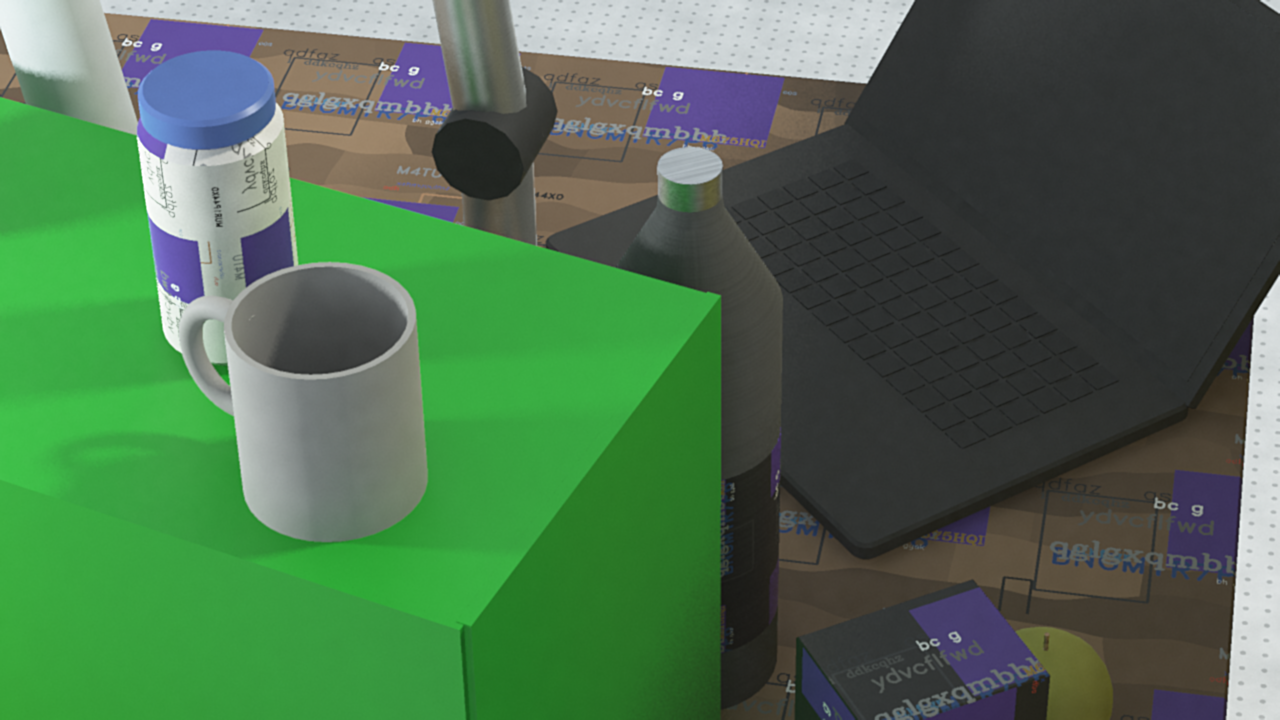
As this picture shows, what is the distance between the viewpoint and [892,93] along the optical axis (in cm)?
201.8

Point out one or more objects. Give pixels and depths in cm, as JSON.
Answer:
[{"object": "laptop", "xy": [1008, 249], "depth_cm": 193.0}, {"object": "jar", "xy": [213, 183], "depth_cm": 134.7}]

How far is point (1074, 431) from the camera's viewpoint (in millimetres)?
1800

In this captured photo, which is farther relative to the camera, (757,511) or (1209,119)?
(1209,119)

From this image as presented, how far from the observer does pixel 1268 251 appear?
70.69 inches

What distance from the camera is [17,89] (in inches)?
83.03

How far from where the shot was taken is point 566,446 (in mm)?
1368

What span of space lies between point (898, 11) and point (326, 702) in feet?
6.855

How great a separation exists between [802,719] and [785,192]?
22.90 inches

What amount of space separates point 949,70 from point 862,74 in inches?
49.58

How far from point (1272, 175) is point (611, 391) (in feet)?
1.836

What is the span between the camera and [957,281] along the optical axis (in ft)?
6.263

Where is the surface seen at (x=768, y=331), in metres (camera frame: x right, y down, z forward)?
(0.061, -0.013, 1.517)

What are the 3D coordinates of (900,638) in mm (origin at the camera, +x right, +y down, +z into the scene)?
(117, 125, 1444)

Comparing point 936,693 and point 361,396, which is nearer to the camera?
point 361,396

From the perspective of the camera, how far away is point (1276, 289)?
2.952m

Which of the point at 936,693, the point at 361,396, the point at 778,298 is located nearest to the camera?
the point at 361,396

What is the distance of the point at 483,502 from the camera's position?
4.397ft
